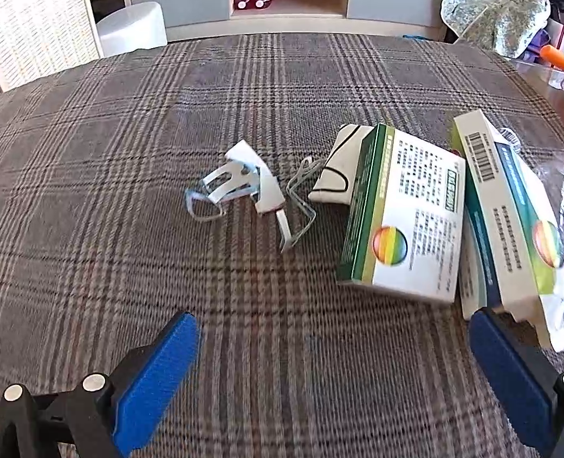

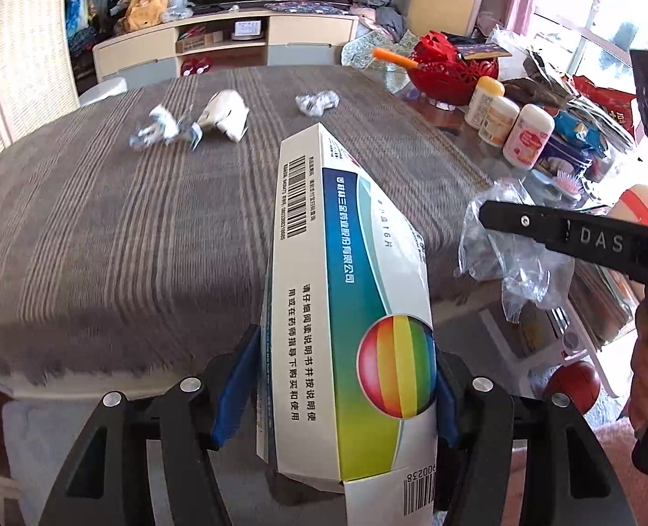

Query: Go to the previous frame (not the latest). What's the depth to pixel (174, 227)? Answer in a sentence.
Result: The estimated depth of pixel (174, 227) from the camera is 9.1 inches.
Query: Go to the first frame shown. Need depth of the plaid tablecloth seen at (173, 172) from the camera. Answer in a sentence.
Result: The camera sees the plaid tablecloth seen at (173, 172) at a depth of 10.4 inches.
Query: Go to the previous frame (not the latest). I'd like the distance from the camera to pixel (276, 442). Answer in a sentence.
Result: The camera is separated from pixel (276, 442) by 5.9 inches.
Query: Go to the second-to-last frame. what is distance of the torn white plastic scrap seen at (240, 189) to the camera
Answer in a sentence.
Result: The torn white plastic scrap seen at (240, 189) sits 9.4 inches from the camera.
